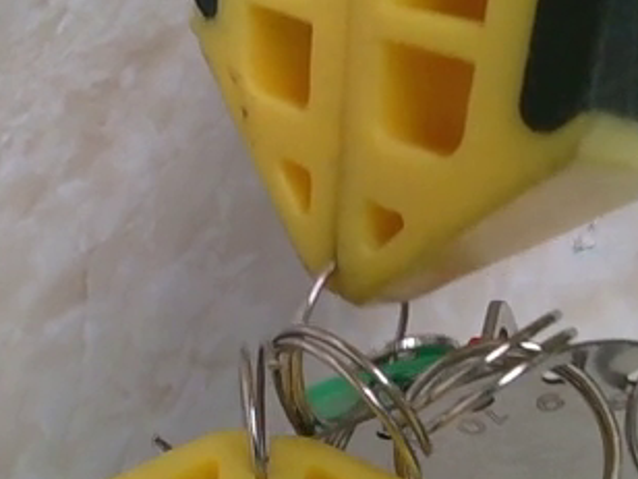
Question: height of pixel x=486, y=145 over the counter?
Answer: 9.1 inches

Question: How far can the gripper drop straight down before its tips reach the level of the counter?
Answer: 8.0 inches

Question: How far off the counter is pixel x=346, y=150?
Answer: 8.9 inches

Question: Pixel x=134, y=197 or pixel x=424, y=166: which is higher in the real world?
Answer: Pixel x=424, y=166

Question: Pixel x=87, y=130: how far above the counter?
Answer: 0.0 inches

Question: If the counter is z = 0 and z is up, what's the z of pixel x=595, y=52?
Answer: 9.5 inches

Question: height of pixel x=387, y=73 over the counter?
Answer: 9.2 inches

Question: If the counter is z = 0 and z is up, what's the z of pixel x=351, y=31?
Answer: 9.4 inches

